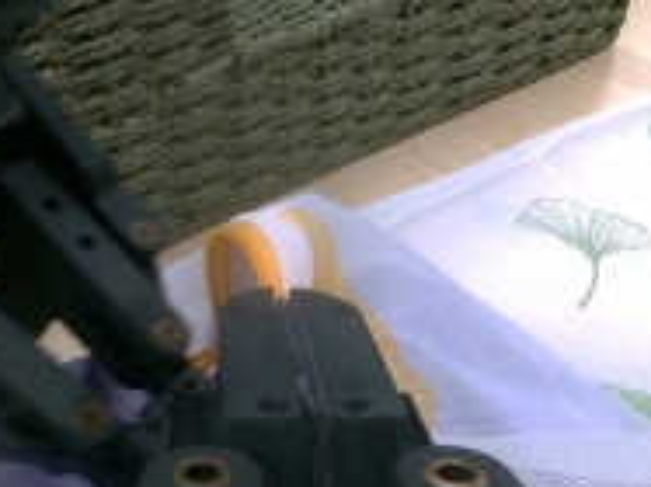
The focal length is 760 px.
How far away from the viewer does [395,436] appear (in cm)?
7.9

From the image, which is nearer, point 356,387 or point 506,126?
point 356,387

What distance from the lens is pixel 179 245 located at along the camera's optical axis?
12.57 inches

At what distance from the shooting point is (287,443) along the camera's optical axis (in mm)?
78

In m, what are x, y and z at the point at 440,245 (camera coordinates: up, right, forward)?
(-0.001, 0.044, 0.314)

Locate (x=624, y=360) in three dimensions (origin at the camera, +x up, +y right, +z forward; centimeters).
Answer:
(-4.0, 9.9, 26.9)

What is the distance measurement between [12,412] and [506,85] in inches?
12.52

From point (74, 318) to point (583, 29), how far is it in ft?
1.07

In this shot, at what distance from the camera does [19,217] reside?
15.4 centimetres

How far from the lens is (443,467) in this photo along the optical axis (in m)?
0.07

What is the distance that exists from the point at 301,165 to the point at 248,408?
265mm

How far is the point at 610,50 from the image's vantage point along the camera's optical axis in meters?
0.43

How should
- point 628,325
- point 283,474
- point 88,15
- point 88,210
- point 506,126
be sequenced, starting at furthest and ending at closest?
point 506,126 > point 628,325 > point 88,15 > point 88,210 > point 283,474

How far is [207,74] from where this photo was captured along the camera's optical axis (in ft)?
0.95

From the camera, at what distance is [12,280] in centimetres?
16.7

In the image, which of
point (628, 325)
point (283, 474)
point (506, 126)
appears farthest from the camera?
point (506, 126)

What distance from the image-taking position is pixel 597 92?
0.40 m

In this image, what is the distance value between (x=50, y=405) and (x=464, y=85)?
28.8cm

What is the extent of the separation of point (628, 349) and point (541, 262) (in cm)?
4.9

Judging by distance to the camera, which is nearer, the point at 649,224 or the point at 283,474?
the point at 283,474

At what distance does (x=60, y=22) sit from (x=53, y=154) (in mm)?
104

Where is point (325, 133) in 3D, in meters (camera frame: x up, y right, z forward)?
(0.047, -0.001, 0.339)
